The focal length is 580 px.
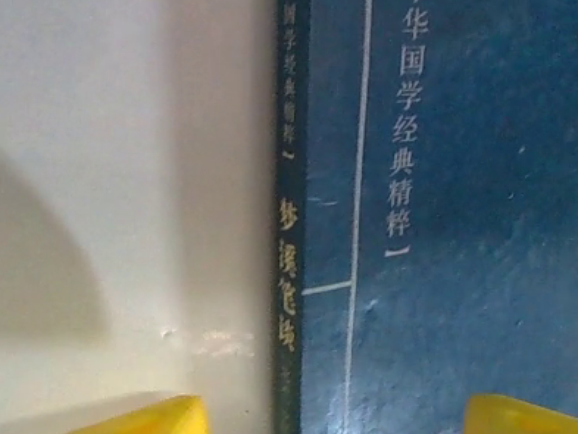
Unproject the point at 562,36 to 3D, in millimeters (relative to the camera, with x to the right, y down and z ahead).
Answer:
(51, -34, 104)

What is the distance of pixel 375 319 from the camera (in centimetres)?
10.4

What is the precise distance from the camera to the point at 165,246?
0.288 feet

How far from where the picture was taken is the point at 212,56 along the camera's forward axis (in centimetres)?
8.1

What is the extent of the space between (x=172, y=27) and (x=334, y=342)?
0.058 m

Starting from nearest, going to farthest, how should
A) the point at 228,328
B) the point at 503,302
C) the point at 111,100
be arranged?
the point at 111,100 → the point at 228,328 → the point at 503,302

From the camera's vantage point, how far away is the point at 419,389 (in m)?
0.115

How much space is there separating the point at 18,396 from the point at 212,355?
29mm

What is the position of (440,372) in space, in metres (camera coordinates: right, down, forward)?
(0.031, 0.032, 0.116)

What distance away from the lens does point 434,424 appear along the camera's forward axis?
4.74 inches

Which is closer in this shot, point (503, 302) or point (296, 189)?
point (296, 189)

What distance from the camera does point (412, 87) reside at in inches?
3.62

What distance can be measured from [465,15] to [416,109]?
17mm

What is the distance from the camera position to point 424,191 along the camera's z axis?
3.92 inches

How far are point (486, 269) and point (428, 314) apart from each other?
1.5 cm

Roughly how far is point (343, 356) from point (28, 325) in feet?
0.168

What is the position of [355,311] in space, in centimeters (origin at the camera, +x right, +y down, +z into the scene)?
(1.2, 1.6, 10.1)

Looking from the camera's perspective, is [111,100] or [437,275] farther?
[437,275]

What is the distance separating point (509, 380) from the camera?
127 mm

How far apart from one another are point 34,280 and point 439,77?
69 mm

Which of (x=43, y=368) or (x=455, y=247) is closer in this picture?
(x=43, y=368)

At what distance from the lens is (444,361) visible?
0.380ft

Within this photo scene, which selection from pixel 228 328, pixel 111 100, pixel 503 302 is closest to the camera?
pixel 111 100
